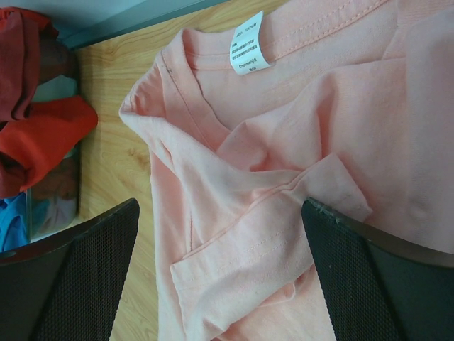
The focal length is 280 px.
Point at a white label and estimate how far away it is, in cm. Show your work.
Location: (246, 57)
Endpoints: (244, 22), (251, 71)
Size in pixels = sqrt((251 - 244)^2 + (71 - 22)^2) = 49 px
Physical size ≈ 2.9 cm
Depth = focal length * physical size / size in pixels = 280 * 2.9 / 49 = 16.6 cm
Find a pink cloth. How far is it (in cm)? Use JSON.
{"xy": [345, 124], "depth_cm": 12.4}
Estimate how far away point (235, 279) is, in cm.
16.5
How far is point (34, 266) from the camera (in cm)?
6.7
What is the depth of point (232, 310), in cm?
17.1
